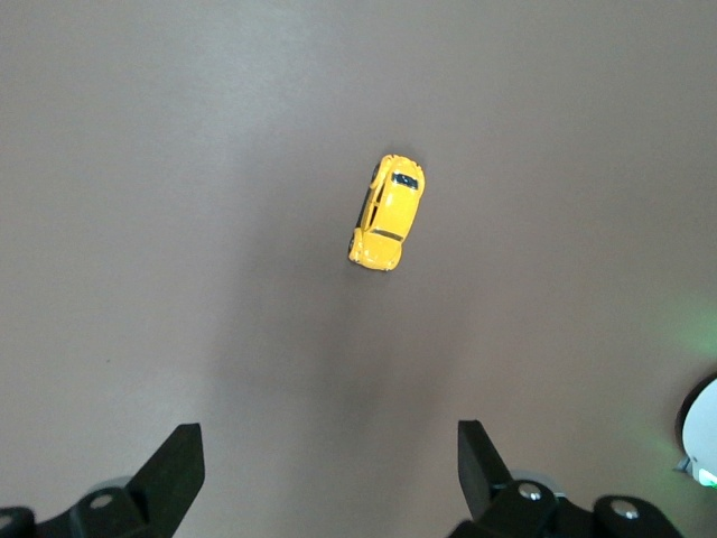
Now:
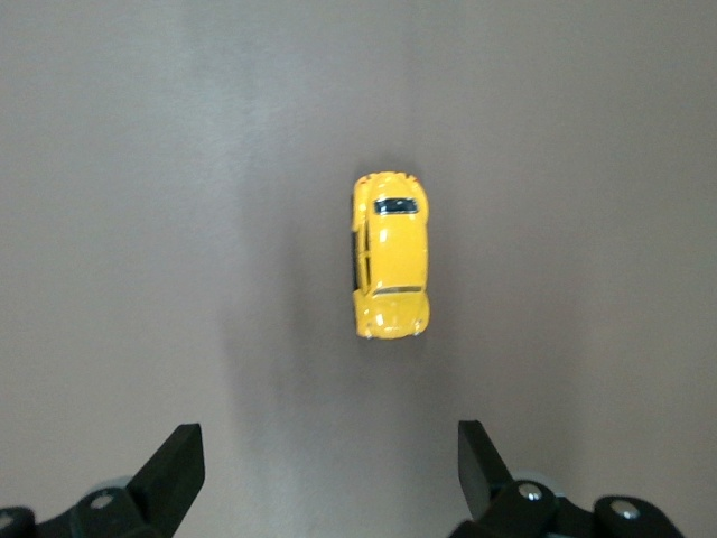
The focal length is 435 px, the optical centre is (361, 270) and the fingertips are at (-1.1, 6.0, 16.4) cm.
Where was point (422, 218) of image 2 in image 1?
[418, 194]
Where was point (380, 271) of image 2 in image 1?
[380, 218]
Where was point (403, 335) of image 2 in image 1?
[378, 268]
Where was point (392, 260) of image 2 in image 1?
[390, 214]
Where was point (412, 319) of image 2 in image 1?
[388, 259]
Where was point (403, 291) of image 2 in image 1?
[390, 237]
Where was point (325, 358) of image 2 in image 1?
[320, 265]
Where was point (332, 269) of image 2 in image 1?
[346, 208]
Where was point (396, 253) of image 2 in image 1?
[394, 210]
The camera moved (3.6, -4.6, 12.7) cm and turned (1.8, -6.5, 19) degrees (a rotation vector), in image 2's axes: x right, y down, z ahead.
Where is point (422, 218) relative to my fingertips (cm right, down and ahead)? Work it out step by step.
Same point in image 1: (418, 194)
Lens distortion: small
With the camera's turn undone = (418, 194) rotated by (-1.8, 6.5, -19) degrees = (442, 184)
Disparity in y = 184 − 218 = -34 px
Pixels from centre = 184 − 270 = -86 px
Depth = (focal length × move down − pixels from centre × move ahead) ÷ disparity = (435 × (-4.6) − (-86) × 12.7) ÷ (-34) = (-2001 − (-1092.2)) ÷ (-34) = -908.8 ÷ (-34) = 26.7 cm
Right of the camera = (x − centre x) × depth ÷ focal length = (422 − 361) × 26.7 ÷ 435 = 3.7 cm
Down from the camera = (y − centre y) × depth ÷ focal length = (218 − 270) × 26.7 ÷ 435 = -3.2 cm
Offset = (right, down, depth) − fingertips = (3.7, -3.2, 26.7) − (-1.1, 6.0, 16.4) = (4.8, -9.2, 10.3) cm
Between the fingers? no
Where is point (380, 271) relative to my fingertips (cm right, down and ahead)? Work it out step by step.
Same point in image 1: (380, 218)
Lens distortion: small
With the camera's turn undone = (380, 218) rotated by (-1.8, 6.5, -19) degrees = (413, 220)
Disparity in y = 220 − 271 = -51 px
Pixels from centre = 220 − 270 = -50 px
Depth = (focal length × move down − pixels from centre × move ahead) ÷ disparity = (435 × (-4.6) − (-50) × 12.7) ÷ (-51) = (-2001 − (-635)) ÷ (-51) = -1366 ÷ (-51) = 26.8 cm
Right of the camera = (x − centre x) × depth ÷ focal length = (380 − 361) × 26.8 ÷ 435 = 1.2 cm
Down from the camera = (y − centre y) × depth ÷ focal length = (271 − 270) × 26.8 ÷ 435 = 0.1 cm
Offset = (right, down, depth) − fingertips = (1.2, 0.1, 26.8) − (-1.1, 6.0, 16.4) = (2.3, -5.9, 10.4) cm
Between the fingers? no
